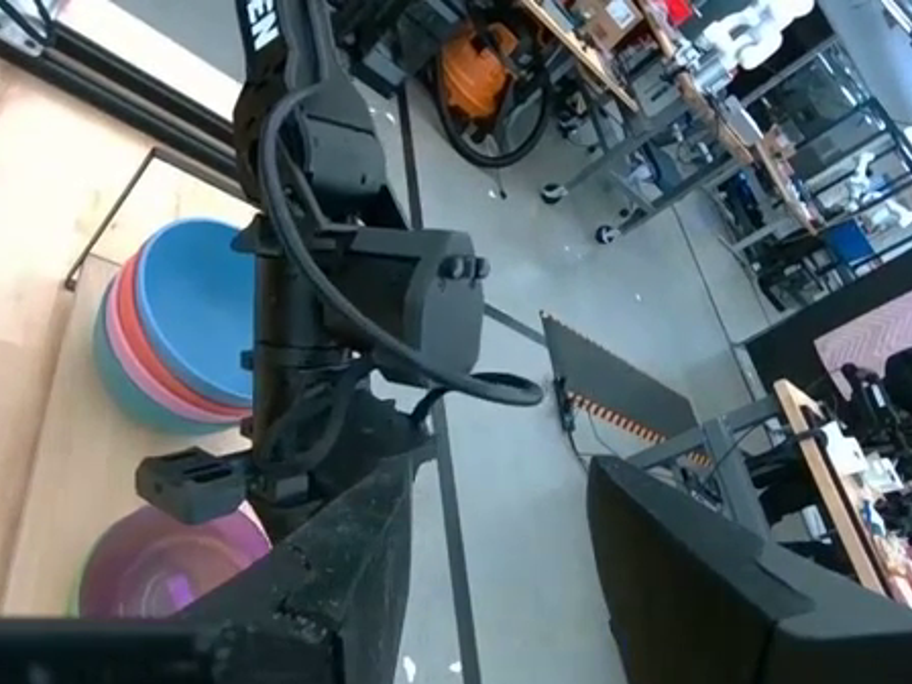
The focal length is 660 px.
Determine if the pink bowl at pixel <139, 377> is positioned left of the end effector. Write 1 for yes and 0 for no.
1
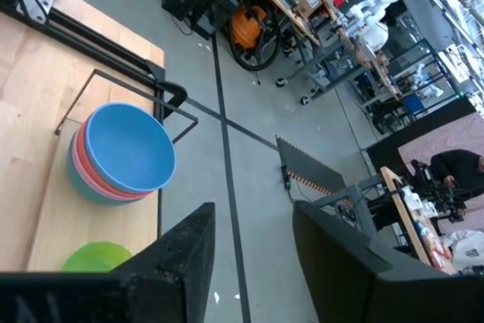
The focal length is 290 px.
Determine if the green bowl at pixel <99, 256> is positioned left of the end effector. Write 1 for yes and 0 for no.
1
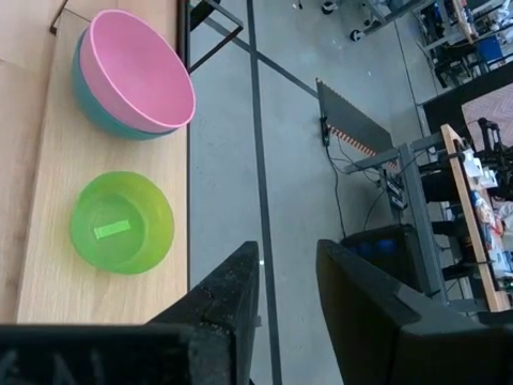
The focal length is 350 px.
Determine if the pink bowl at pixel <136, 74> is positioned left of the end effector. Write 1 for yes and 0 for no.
1
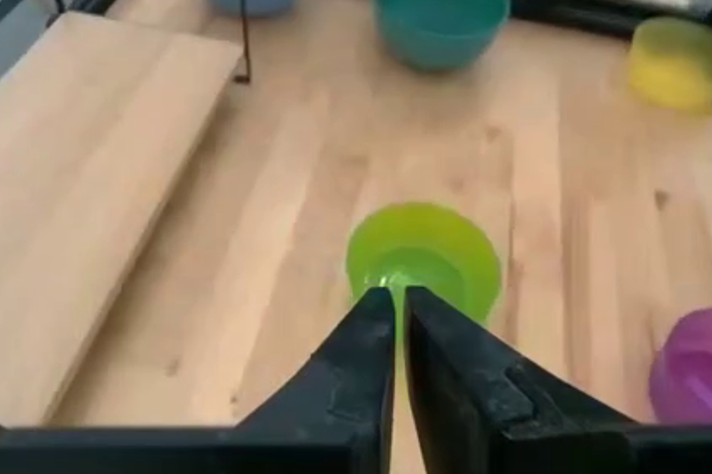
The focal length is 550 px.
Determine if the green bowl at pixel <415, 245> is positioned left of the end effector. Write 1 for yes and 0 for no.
0
